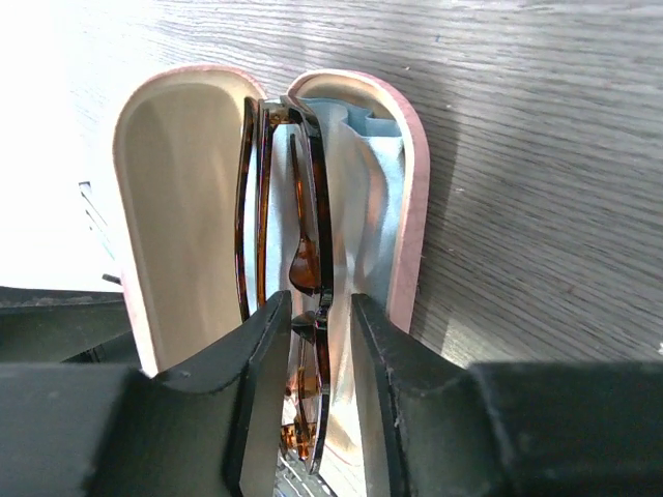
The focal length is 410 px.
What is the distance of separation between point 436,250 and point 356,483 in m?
0.15

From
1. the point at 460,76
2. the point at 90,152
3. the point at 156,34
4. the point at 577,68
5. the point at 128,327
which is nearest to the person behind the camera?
the point at 577,68

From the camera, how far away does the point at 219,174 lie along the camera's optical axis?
145 mm

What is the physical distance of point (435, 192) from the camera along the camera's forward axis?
0.12 m

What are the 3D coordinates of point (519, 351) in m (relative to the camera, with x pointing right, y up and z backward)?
(0.056, -0.029, -0.117)

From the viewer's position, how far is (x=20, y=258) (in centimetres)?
58.5

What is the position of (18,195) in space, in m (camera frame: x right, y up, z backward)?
(-0.417, 0.079, -0.545)

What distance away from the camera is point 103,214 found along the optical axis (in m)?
0.53

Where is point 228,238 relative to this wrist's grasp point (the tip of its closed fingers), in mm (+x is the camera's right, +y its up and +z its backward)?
(-35, 23, -8)

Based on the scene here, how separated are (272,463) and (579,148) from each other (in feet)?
0.35

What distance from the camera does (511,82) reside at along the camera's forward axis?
0.10m

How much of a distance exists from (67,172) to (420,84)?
0.60 metres

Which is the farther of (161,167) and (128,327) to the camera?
(128,327)

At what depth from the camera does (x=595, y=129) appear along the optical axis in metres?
0.09

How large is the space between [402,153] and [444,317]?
5.7 centimetres

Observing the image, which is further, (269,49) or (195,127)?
(269,49)

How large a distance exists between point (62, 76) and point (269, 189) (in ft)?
1.60

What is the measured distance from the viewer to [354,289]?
14.6 cm

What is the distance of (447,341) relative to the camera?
13.8 centimetres

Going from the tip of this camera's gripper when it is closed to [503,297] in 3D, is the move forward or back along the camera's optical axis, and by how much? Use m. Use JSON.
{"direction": "back", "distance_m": 0.033}

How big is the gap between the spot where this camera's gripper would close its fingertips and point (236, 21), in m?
0.13

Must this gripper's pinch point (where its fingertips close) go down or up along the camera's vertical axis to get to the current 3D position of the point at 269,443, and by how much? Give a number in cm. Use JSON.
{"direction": "down", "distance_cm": 2.8}

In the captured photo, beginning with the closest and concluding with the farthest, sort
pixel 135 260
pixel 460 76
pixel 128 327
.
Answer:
pixel 460 76, pixel 135 260, pixel 128 327

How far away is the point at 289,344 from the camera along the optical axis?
0.479 ft

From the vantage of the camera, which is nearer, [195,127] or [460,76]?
[460,76]

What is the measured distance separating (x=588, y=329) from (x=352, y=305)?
0.227 ft

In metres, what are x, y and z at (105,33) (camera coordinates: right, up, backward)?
(-0.172, 0.171, -0.314)
